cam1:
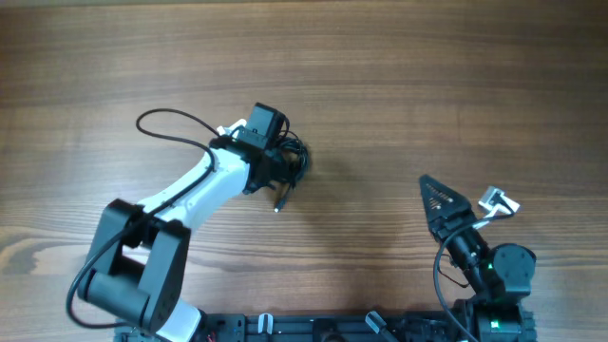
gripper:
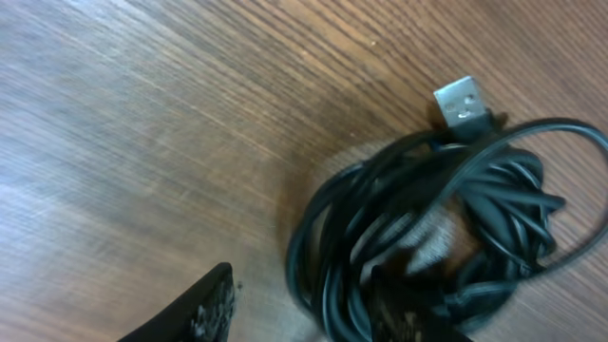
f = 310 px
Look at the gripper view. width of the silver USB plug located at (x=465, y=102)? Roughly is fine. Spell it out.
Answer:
seventeen millimetres
